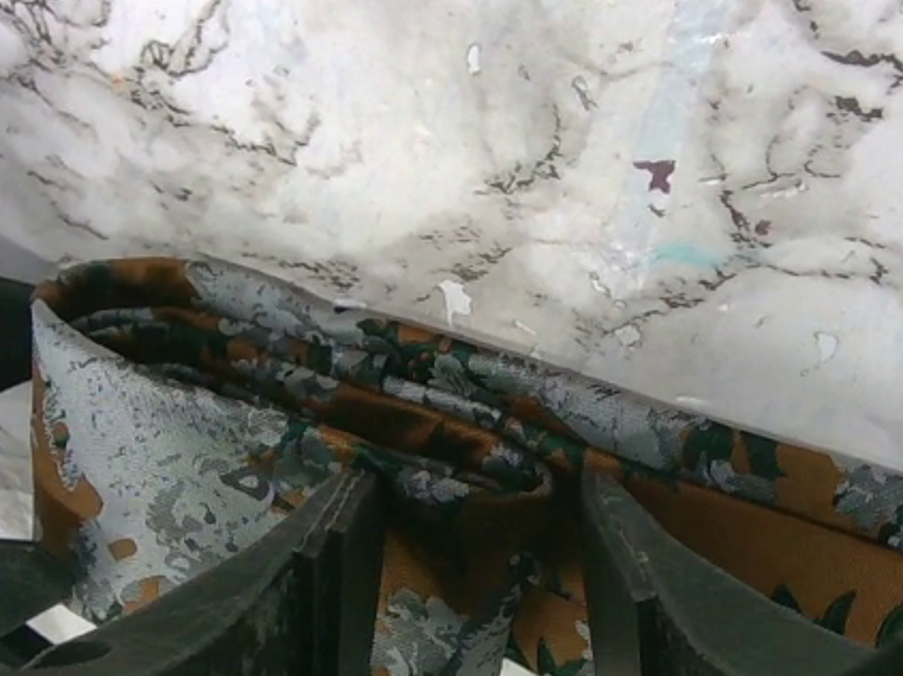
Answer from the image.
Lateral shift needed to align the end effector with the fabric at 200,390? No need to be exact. 5 centimetres left
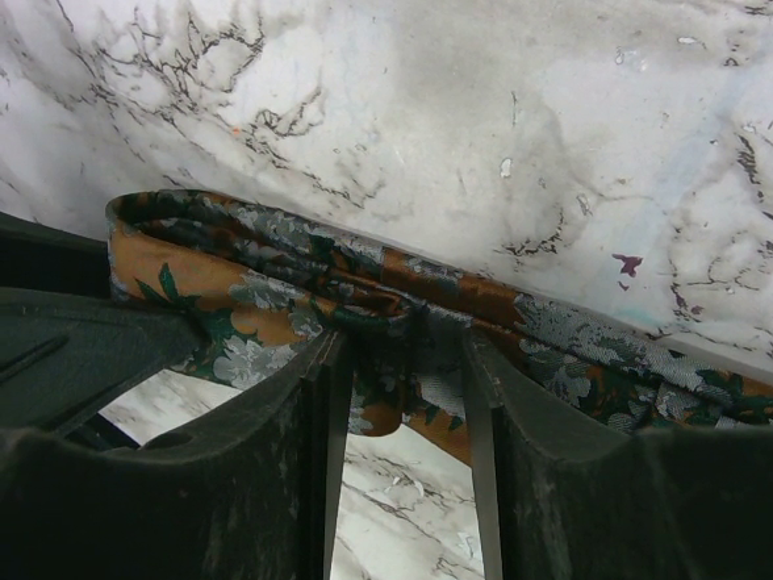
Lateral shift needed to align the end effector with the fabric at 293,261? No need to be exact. 4 centimetres left
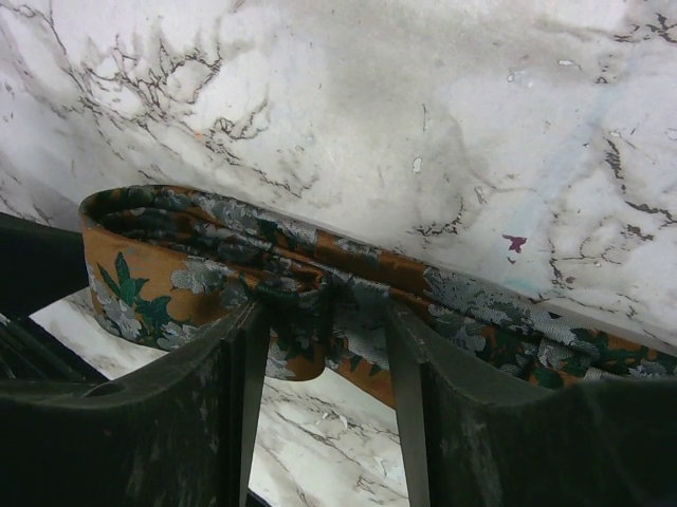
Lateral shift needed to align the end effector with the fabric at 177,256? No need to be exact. 5 centimetres left
